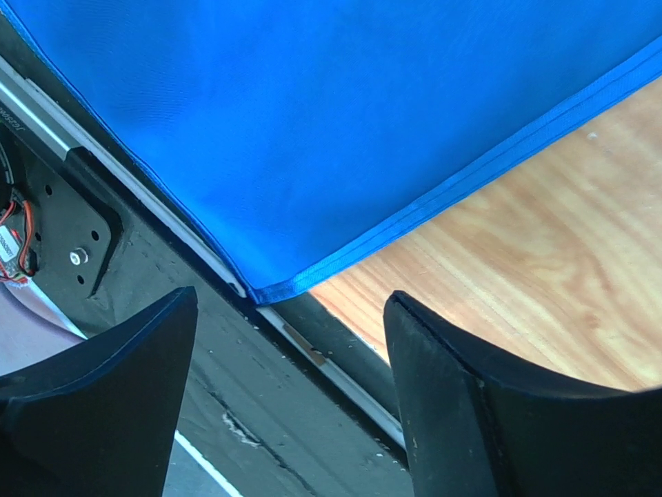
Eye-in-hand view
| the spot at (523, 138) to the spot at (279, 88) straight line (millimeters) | 90 |
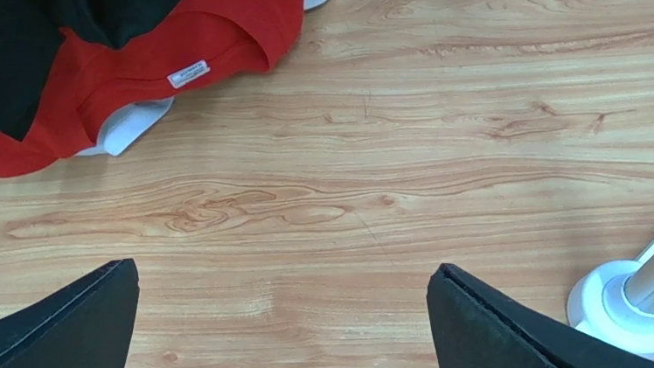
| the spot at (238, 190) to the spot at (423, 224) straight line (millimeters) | 136 |
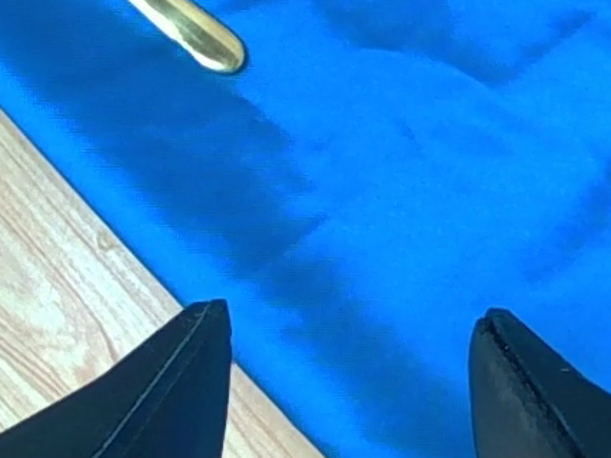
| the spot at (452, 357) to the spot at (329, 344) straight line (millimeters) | 31 |
